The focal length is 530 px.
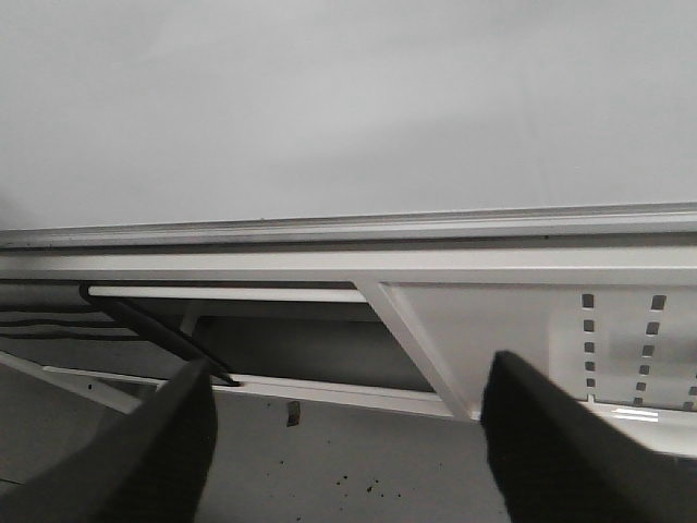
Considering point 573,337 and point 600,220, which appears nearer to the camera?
point 600,220

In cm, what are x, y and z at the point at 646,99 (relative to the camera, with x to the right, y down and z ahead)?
(11.3, -5.8, 20.7)

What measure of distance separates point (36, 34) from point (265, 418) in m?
1.128

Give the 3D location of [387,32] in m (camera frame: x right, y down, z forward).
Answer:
(0.013, -0.082, 0.202)

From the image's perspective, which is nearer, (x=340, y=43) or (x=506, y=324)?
(x=340, y=43)

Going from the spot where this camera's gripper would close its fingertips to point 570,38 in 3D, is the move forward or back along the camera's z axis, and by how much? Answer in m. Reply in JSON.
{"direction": "forward", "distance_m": 0.074}

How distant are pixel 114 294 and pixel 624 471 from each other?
1.704ft

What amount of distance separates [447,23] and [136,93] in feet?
0.492

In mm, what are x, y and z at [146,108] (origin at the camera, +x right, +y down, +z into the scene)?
(-101, -69, 263)

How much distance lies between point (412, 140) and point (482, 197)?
0.052m

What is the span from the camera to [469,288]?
37.5 centimetres

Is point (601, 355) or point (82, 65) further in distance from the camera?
point (601, 355)

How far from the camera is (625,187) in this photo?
0.248 m

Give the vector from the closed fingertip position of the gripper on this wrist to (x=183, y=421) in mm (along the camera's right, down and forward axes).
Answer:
(-30, -3, -26)

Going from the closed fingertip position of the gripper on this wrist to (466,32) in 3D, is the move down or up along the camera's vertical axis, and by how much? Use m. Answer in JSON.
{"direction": "up", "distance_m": 0.112}

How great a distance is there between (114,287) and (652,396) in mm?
512

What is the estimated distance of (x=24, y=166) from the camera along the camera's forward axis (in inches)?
12.99

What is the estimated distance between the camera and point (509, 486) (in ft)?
0.330

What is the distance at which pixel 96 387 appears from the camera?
1.109 meters

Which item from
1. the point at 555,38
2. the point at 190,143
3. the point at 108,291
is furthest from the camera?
the point at 108,291

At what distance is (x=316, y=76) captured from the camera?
0.227 metres

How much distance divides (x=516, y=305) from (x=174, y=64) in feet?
0.901

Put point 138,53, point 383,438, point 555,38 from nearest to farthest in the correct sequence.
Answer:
1. point 555,38
2. point 138,53
3. point 383,438

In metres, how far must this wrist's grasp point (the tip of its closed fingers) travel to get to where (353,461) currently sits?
1.092

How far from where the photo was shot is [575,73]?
0.665ft

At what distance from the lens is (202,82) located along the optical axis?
241 mm

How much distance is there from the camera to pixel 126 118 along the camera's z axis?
0.272m
